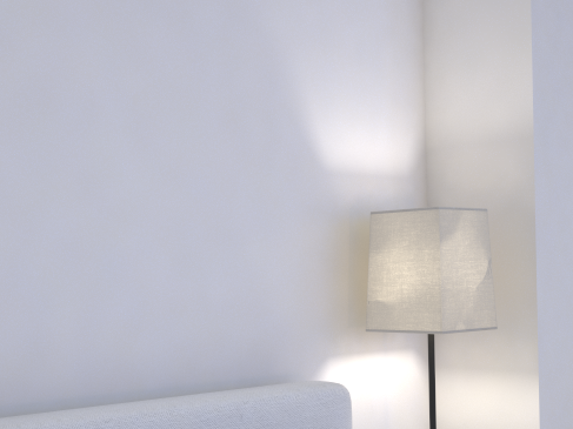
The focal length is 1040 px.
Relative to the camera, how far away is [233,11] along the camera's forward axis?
225 centimetres

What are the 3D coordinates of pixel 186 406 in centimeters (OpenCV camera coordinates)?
(-18, 35, 188)

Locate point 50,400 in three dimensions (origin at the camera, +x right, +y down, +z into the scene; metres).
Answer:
(-0.43, 0.34, 1.85)

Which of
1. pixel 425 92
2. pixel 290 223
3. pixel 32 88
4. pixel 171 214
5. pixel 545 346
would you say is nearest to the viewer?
pixel 32 88

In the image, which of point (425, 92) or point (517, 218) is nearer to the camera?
point (517, 218)

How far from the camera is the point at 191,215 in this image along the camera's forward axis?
2.13 m

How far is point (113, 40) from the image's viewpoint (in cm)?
201

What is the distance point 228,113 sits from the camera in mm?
2220

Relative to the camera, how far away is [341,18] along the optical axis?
2.50 m

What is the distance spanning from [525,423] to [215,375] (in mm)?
803

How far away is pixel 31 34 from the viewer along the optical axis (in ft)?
6.14

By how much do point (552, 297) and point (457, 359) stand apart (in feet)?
0.90

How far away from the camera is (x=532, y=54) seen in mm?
2523

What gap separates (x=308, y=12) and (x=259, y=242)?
553 millimetres

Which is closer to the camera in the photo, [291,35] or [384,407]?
[291,35]

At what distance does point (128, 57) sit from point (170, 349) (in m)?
0.58

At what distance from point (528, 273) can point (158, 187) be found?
95 cm

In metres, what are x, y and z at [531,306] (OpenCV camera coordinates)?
(0.57, 0.22, 2.50)

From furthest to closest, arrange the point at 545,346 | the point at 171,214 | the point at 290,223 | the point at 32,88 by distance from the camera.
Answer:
the point at 545,346 > the point at 290,223 > the point at 171,214 > the point at 32,88

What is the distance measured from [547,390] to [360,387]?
1.43ft

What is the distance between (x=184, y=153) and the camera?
2.12 m

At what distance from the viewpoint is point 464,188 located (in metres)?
2.64
